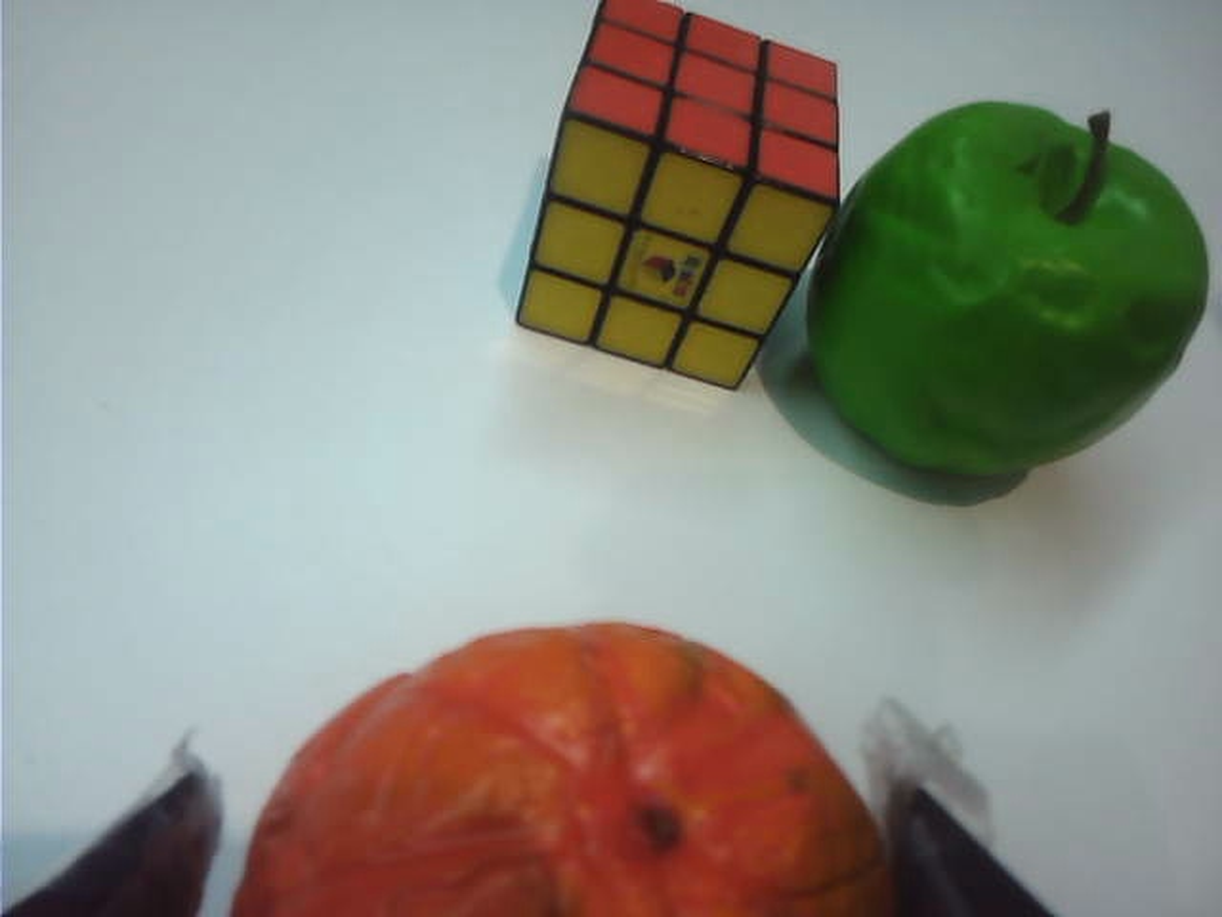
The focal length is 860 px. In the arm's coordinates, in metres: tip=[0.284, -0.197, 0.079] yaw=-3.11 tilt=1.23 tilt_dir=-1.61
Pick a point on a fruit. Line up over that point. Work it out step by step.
Fruit: at (575, 774)
Spot straight below the gripper: (542, 808)
Error right in the image ≈ 0.002 m
Error up in the image ≈ 0.001 m
Image right, in the arm's axes = (cos(yaw), sin(yaw)) = (cos(-3.11), sin(-3.11)) = (-1.000, -0.032)
Image up, in the arm's axes = (-sin(yaw), cos(yaw)) = (0.032, -1.000)
Move = error right × image right + error up × image up = 0.002 × (-1.000, -0.032) + 0.001 × (0.032, -1.000) = (-0.002, -0.001) m
Goal = tip + move = (0.284, -0.197) + (-0.002, -0.001) = (0.282, -0.198) m
Length of the move = √((-0.002)² + (-0.001)²) = 0.002 m
Already lined up (within 0.02 m)? 0.002 < 0.02, so yes
